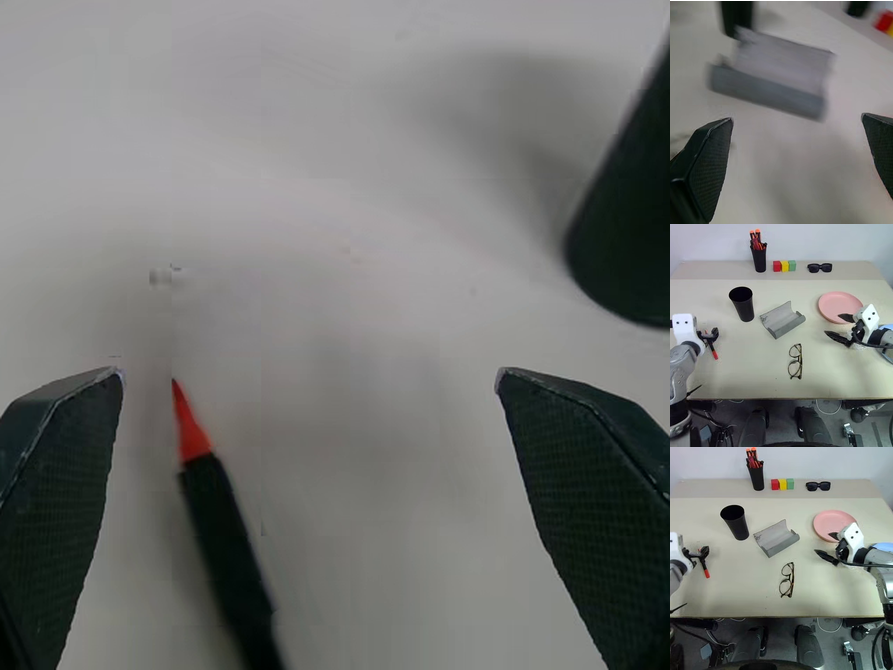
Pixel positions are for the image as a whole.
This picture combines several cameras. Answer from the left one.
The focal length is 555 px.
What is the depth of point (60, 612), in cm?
7.1
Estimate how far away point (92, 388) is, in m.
0.09
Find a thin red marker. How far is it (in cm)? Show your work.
Position in the image: (213, 517)
Opposite edges: (196, 534), (241, 519)
Apparent size = √((241 − 196)² + (534 − 519)²) = 47 px
True size ≈ 1.2 cm
Distance from the camera = focal length × true size / apparent size = 555 × 1.2 / 47 = 14.2 cm
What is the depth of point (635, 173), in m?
0.17
